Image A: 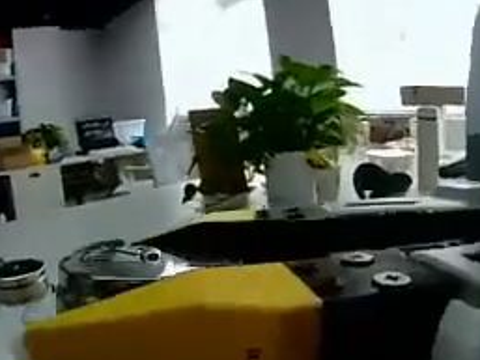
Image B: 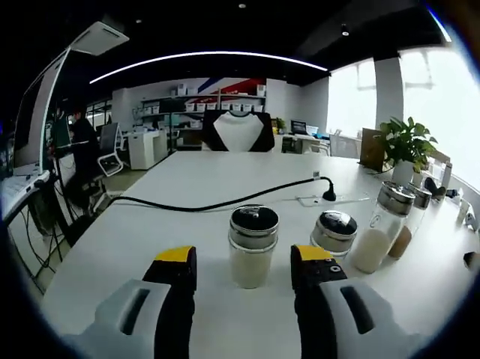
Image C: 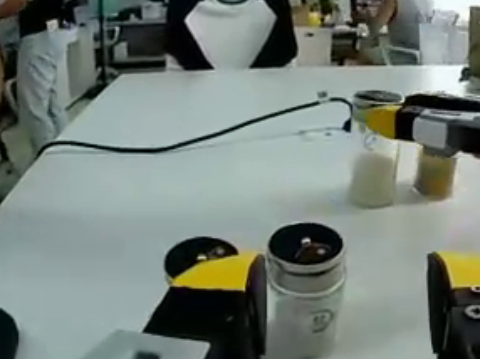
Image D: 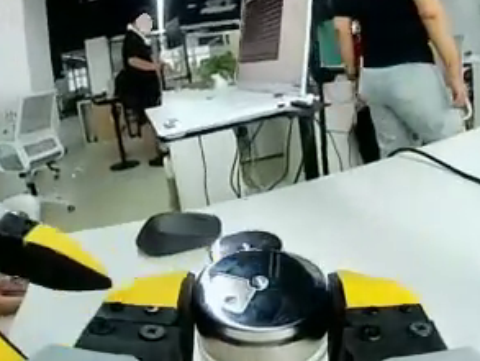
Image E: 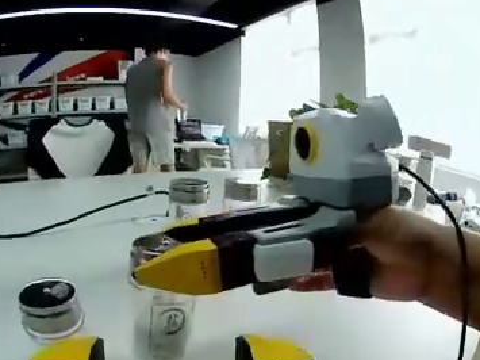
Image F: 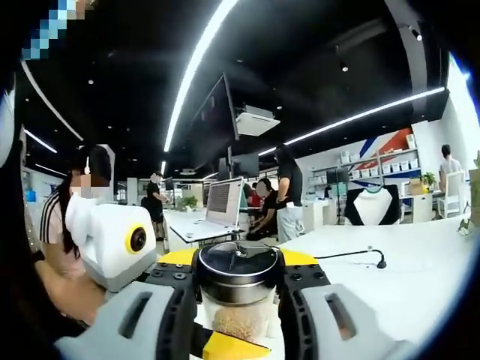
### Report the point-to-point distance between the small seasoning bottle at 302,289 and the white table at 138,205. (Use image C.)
26.5 cm.

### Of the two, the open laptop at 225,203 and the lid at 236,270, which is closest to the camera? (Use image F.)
The lid.

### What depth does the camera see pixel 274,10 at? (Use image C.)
114.4 cm.

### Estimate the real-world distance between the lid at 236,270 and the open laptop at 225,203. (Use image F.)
74.8 cm.

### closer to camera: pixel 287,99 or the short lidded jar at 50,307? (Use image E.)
The short lidded jar at 50,307.

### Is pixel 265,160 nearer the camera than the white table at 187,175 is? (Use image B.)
No.

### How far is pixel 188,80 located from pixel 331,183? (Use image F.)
362.2 cm.

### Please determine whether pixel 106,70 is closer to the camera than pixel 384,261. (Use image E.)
No.

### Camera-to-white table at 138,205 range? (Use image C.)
40.3 cm.

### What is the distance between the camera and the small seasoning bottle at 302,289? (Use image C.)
18.7 cm.

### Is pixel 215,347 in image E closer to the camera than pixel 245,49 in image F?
Yes.

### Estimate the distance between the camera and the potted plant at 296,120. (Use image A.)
91.8 cm.

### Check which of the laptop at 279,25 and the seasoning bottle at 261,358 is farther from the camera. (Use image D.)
The laptop.

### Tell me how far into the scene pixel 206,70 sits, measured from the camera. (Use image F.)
213.0 cm.

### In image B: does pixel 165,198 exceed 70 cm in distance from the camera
No.

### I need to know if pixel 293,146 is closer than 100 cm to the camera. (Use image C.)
Yes.

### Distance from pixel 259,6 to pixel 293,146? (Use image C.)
82.4 cm.

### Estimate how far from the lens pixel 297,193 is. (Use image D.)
49.6 cm.

